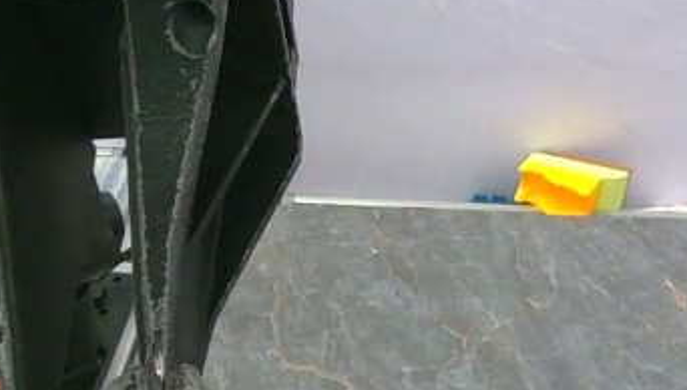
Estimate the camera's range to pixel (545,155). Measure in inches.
Looks like 32.0 inches.
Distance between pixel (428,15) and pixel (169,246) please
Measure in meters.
Close to 0.628 meters.
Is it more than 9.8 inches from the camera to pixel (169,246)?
No.
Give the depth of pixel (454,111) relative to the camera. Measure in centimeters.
The camera is 80.1 centimeters from pixel (454,111).
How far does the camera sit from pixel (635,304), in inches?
Roughly 25.5 inches from the viewpoint.
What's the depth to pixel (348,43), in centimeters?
That's 77.2 centimeters.
